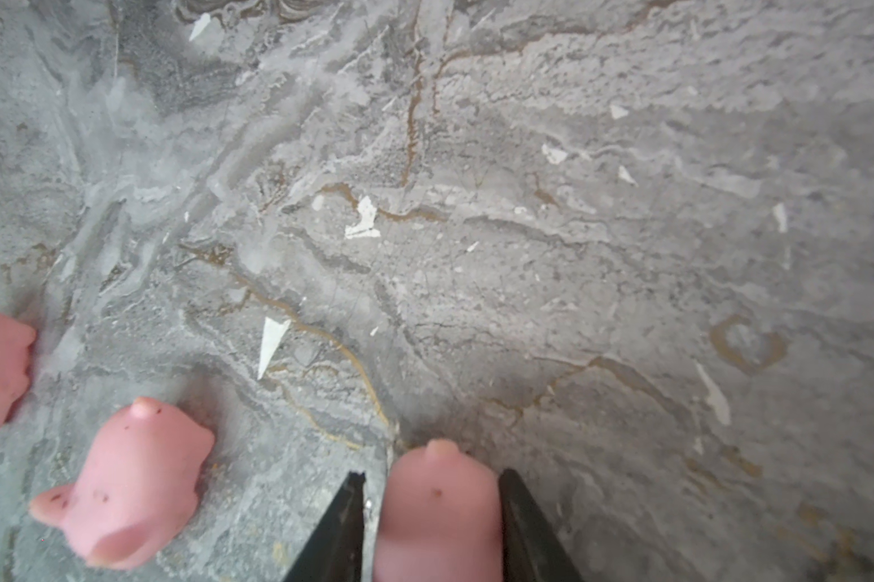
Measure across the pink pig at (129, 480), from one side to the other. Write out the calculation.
True size ≈ 3.5 cm
Edges: (92, 445), (180, 529)
Size in pixels = √((180 − 92)² + (529 − 445)²) = 122 px
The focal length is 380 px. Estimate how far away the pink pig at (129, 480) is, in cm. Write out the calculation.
Depth = focal length × true size / size in pixels = 380 × 3.5 / 122 = 10.9 cm
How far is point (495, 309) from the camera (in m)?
0.11
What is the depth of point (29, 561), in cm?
14.5
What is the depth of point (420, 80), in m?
0.13
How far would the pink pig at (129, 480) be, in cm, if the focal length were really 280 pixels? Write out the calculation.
Depth = focal length × true size / size in pixels = 280 × 3.5 / 122 = 8.0 cm
